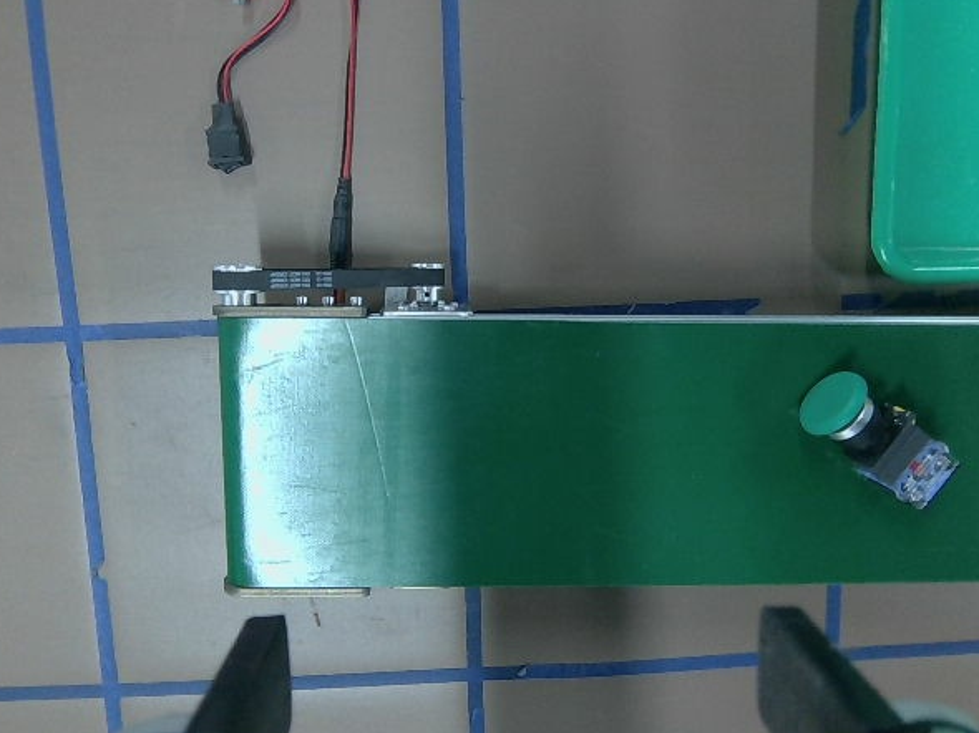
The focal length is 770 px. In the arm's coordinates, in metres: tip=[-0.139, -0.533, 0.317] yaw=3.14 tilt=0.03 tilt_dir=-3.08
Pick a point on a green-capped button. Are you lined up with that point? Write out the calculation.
Green-capped button: pixel (830, 407)
Spot straight below the gripper: (468, 408)
Error right in the image ≈ 0.192 m
Error up in the image ≈ -0.003 m
Image right, in the arm's axes = (cos(yaw), sin(yaw)) = (cos(3.14), sin(3.14)) = (-1.000, 0.002)
Image up, in the arm's axes = (-sin(yaw), cos(yaw)) = (-0.002, -1.000)
Move = error right × image right + error up × image up = 0.192 × (-1.000, 0.002) + (-0.003) × (-0.002, -1.000) = (-0.192, 0.003) m
Target = tip + move = (-0.139, -0.533) + (-0.192, 0.003) = (-0.331, -0.530) m
Distance to move = √((-0.192)² + 0.003²) = 0.192 m
Lined up (within 0.02 m)? 0.192 ≥ 0.02, so no
